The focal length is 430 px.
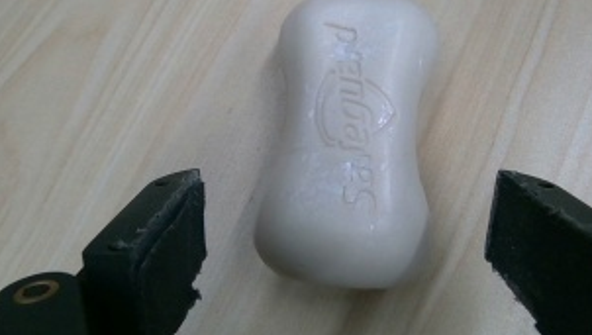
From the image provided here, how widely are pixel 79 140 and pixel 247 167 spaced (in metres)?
0.067

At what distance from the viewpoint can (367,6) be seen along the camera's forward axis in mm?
128

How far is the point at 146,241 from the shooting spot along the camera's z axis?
0.071 meters

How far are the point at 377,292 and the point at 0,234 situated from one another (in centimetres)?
13.6

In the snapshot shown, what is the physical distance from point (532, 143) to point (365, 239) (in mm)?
73

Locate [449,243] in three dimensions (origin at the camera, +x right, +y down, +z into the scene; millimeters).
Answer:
(50, 25, 136)

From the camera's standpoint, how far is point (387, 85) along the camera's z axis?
121mm

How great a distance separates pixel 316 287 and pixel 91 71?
4.76 inches

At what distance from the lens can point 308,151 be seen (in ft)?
0.384

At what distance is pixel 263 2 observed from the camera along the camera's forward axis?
168 mm

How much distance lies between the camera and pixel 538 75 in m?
0.146

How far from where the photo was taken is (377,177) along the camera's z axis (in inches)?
4.47

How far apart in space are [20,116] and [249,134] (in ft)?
0.303

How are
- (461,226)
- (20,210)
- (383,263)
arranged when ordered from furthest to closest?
(20,210) → (461,226) → (383,263)

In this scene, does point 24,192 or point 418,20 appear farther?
point 24,192

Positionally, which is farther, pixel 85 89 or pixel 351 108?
pixel 85 89

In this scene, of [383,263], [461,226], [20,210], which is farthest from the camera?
[20,210]

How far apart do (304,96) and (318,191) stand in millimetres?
28

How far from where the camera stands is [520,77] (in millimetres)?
147

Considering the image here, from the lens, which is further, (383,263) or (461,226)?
(461,226)

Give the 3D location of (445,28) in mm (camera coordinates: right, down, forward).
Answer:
(56, -51, 156)

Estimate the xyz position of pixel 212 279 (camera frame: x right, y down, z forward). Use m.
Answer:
(-0.028, 0.037, 0.143)

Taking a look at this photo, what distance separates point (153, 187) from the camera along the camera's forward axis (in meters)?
0.090
